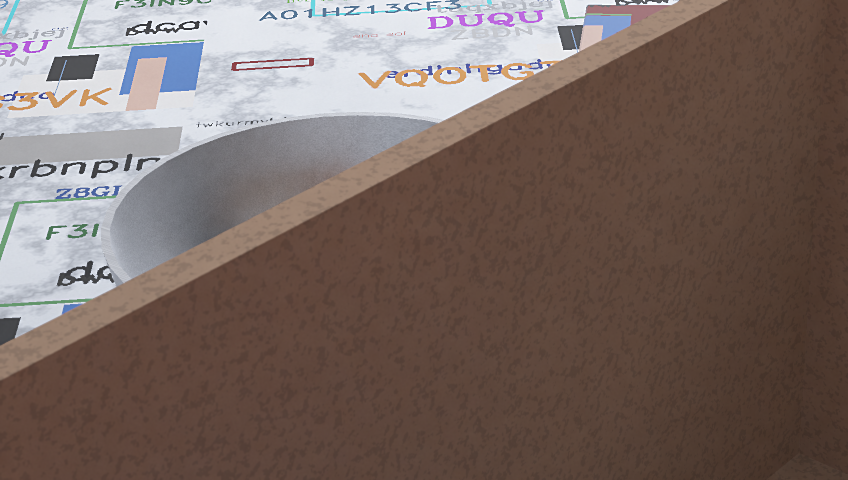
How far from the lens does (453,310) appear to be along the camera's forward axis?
0.410 metres

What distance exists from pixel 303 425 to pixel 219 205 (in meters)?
0.284

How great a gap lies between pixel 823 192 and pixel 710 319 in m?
0.055

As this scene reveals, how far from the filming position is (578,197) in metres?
0.434

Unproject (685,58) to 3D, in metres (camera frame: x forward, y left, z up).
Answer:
(0.449, -0.065, 0.045)

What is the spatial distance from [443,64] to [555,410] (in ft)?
1.367

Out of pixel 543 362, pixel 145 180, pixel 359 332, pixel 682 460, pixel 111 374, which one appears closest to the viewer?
pixel 111 374

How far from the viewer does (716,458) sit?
527 mm

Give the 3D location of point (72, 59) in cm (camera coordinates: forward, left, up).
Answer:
(87.9, 17.1, 8.8)

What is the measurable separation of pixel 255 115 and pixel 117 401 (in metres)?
0.479

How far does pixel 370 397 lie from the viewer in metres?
0.398

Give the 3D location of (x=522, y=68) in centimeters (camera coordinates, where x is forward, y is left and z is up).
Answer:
(84.3, -4.6, 8.0)

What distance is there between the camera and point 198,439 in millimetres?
361

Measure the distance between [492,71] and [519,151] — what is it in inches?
17.14

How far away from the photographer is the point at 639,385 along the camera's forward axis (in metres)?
0.482

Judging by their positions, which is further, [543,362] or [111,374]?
[543,362]

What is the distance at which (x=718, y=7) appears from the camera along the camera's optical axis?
454mm

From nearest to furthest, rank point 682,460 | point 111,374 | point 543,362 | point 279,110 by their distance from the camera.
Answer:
point 111,374 < point 543,362 < point 682,460 < point 279,110

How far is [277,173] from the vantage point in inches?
26.31

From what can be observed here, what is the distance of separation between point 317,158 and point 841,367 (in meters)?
0.220

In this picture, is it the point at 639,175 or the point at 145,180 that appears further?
the point at 145,180

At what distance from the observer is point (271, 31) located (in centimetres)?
89.7

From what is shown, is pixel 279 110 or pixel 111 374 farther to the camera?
pixel 279 110
